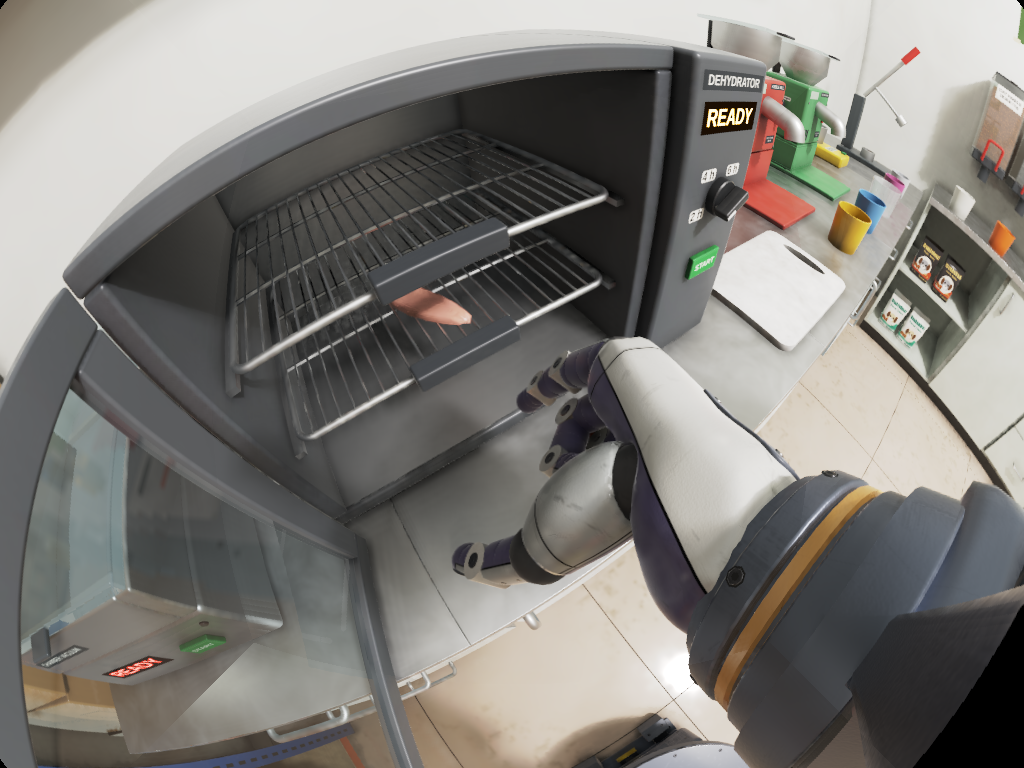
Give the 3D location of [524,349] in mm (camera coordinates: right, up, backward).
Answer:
(12, 33, -368)

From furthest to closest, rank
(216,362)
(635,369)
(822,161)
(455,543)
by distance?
(822,161), (455,543), (216,362), (635,369)

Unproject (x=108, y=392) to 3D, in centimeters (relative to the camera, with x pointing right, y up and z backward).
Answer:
(-13.8, -0.3, -7.8)

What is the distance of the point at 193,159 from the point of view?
3.65 inches

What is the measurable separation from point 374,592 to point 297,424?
143 millimetres

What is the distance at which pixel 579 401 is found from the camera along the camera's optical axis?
0.181m

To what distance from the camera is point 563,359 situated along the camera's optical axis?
18.1cm

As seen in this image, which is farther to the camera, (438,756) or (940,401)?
(940,401)

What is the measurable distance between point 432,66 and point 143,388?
16.6 cm

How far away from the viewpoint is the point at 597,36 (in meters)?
0.177

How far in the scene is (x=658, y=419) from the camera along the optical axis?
0.303 feet

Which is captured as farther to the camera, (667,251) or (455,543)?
(455,543)

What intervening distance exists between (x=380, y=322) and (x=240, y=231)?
0.625 feet

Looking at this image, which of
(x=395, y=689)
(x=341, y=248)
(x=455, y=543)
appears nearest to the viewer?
(x=395, y=689)

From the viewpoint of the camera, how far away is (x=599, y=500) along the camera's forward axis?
0.094 metres

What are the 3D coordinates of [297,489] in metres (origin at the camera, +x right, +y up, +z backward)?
(-0.150, -0.074, -0.232)

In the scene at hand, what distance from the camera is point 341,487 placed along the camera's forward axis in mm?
298

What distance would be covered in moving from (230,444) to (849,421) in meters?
1.849

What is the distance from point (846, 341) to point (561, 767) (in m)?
2.110

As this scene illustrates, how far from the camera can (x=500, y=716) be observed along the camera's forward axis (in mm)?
772

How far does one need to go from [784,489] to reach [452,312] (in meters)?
0.257

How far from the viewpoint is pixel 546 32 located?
230mm

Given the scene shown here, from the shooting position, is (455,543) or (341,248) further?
(341,248)
